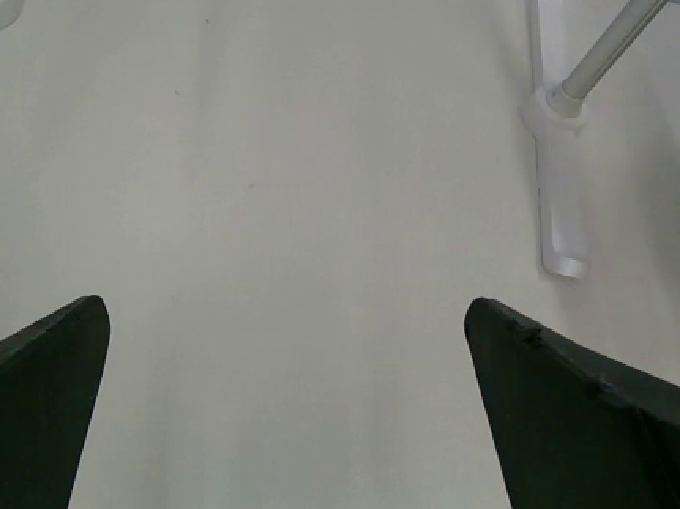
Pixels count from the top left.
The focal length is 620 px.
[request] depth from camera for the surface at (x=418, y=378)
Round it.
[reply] I'd say 45 centimetres.
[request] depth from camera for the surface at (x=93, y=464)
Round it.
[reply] I'd say 36 centimetres.
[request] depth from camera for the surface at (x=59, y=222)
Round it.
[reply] I'd say 42 centimetres.
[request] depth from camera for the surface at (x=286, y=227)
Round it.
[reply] I'd say 47 centimetres.
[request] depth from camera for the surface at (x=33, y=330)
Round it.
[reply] I'd say 12 centimetres.
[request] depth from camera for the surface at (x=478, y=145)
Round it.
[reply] I'd say 57 centimetres.
